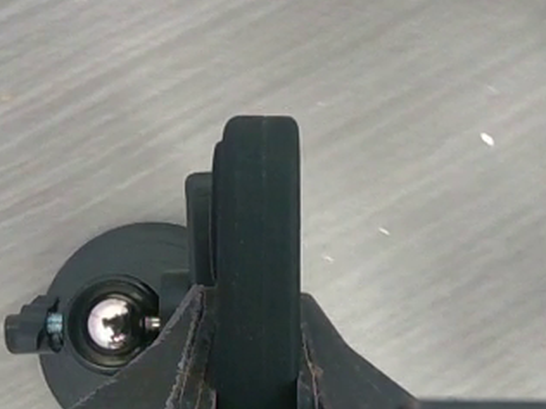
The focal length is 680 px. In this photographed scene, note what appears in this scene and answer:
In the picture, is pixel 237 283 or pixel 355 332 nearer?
pixel 237 283

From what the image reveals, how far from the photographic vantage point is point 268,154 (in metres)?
0.11

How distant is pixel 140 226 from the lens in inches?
13.89

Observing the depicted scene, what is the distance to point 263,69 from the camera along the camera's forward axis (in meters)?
0.38

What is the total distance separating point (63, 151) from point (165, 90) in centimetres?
6.4

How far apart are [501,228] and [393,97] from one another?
3.74 inches

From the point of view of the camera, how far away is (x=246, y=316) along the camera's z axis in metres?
0.11

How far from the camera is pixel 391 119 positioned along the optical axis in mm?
381

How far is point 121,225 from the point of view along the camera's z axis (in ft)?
1.18

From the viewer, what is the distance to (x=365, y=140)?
1.240 ft

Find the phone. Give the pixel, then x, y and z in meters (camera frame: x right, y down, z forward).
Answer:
[261,216], at (-0.002, 0.002, 0.111)

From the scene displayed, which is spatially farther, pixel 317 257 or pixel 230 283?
pixel 317 257

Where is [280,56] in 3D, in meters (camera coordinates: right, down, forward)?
(0.004, -0.083, 0.381)

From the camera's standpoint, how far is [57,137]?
0.36 metres

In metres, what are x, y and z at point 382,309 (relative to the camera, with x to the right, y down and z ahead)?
(0.059, 0.057, 0.365)

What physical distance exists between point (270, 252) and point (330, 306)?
10.22 inches

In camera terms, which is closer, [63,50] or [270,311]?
[270,311]

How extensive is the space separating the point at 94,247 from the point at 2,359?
0.07 metres
